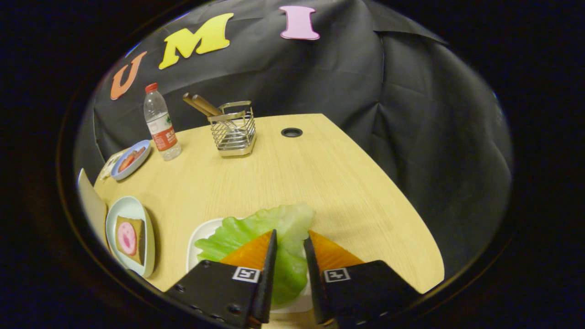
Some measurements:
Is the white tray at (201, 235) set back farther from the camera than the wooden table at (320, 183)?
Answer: nope
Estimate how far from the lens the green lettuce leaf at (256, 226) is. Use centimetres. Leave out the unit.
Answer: 14.8
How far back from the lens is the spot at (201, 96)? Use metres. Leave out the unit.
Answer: 0.463
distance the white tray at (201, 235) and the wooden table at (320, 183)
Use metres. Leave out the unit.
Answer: 0.205
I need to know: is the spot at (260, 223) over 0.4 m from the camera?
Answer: nope
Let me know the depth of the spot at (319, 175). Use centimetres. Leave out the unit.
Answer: 25.8
